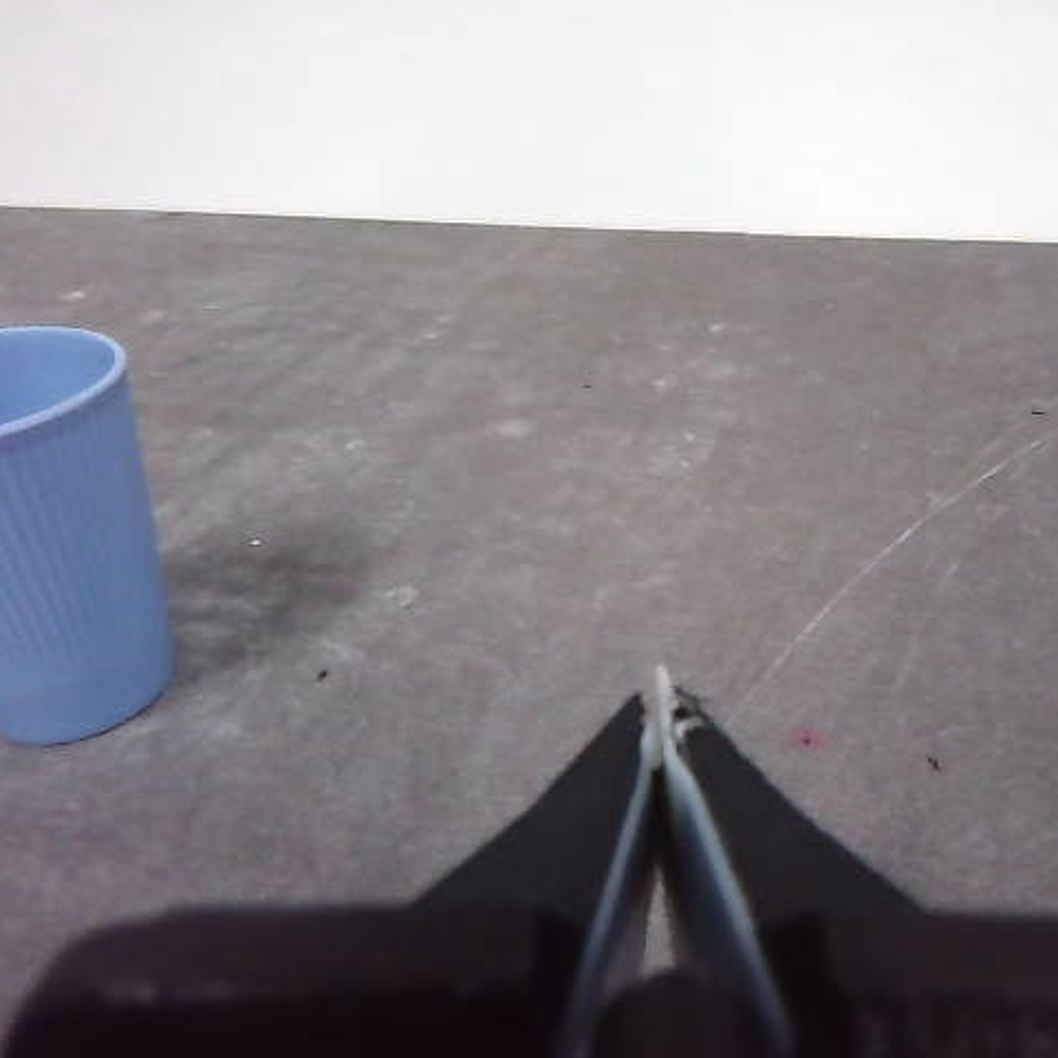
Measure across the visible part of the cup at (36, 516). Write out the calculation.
Actual size ~ 12.2 cm
Endpoints: (9, 329), (68, 739)
Size in the image = sqrt((68 - 9)**2 + (739 - 329)**2) = 414 px
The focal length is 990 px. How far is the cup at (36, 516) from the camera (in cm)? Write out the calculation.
Distance = focal length * actual size / size in the image = 990 * 12.2 / 414 = 29.2 cm
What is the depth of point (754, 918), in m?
0.078
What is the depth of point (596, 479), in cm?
43.5
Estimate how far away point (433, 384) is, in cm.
52.3
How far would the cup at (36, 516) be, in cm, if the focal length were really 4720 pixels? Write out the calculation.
Distance = focal length * actual size / size in the image = 4720 * 12.2 / 414 = 139.1 cm
